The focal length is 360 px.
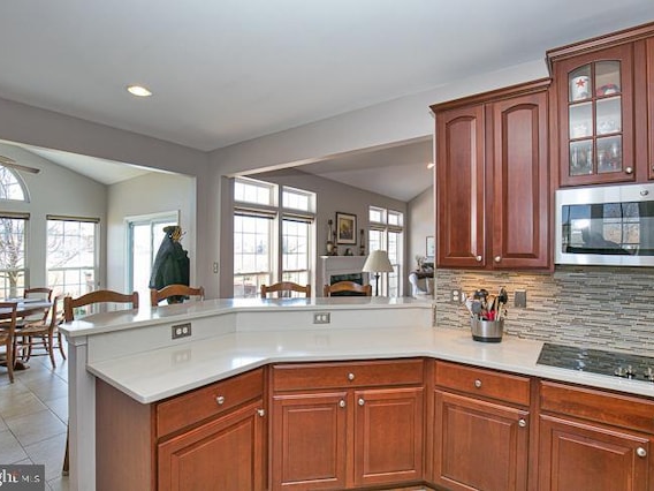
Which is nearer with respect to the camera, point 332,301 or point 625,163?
point 625,163

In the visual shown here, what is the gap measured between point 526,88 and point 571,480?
79.9 inches

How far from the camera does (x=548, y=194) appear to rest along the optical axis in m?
1.99

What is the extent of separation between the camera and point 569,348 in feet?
6.99

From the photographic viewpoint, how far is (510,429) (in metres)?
1.82

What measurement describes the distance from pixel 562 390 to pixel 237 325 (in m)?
1.90

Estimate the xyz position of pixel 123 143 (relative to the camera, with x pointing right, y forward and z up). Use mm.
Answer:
(-2055, 3711, 1032)

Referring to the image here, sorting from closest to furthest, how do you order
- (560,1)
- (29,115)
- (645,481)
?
(645,481), (560,1), (29,115)

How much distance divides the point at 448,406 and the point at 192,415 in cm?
133

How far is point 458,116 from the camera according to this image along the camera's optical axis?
2.30 meters

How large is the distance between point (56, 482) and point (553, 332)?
10.7ft

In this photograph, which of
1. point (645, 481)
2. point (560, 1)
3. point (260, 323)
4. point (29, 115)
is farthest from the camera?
point (29, 115)

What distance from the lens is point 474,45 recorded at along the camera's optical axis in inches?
85.5

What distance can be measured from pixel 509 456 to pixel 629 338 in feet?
3.26

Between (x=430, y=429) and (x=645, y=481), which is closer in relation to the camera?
(x=645, y=481)

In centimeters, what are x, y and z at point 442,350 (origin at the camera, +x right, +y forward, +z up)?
(66, 206, -60)

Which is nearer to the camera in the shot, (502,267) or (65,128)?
(502,267)

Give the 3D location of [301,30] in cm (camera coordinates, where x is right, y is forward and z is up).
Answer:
(-14, 204, 121)

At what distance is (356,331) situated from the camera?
254 cm

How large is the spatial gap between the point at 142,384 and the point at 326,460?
1.08 meters

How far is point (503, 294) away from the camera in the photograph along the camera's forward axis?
7.56 ft

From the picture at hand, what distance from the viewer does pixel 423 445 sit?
208 cm

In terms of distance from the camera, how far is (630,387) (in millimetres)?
1543
